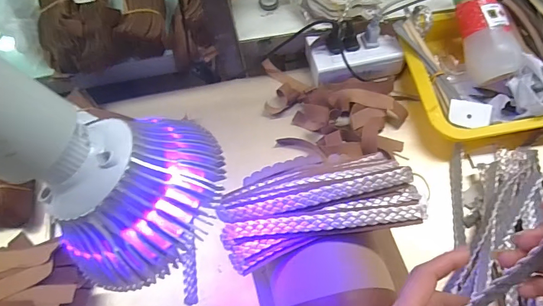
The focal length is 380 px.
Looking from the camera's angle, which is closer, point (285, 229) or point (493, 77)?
point (285, 229)

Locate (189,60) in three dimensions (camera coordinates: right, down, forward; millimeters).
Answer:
(-108, -125, 526)

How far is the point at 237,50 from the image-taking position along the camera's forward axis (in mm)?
495

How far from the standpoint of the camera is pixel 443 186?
17.38 inches

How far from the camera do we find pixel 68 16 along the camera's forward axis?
0.509 metres

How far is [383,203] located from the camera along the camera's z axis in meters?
0.322

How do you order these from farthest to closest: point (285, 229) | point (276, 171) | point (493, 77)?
point (493, 77)
point (276, 171)
point (285, 229)

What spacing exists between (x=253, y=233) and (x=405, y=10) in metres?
0.368

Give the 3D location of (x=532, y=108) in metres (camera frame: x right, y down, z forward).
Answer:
(0.308, -0.052, 0.420)

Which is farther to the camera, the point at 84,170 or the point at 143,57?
the point at 143,57

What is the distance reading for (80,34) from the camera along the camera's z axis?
0.504 metres

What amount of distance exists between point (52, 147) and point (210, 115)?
358 millimetres

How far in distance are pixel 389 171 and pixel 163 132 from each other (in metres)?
0.205

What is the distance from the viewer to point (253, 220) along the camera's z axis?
0.319 m

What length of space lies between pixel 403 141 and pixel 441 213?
0.101 metres

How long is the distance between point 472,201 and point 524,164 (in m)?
0.070

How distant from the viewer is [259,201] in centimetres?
32.2

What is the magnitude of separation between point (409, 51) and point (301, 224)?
0.304 m

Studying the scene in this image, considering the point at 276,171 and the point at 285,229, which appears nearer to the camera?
the point at 285,229

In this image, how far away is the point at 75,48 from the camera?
495 millimetres

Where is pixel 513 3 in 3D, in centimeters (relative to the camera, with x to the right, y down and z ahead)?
(31.6, -19.4, 46.8)

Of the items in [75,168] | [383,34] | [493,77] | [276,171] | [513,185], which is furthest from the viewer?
[383,34]

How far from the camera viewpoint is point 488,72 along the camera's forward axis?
0.457m
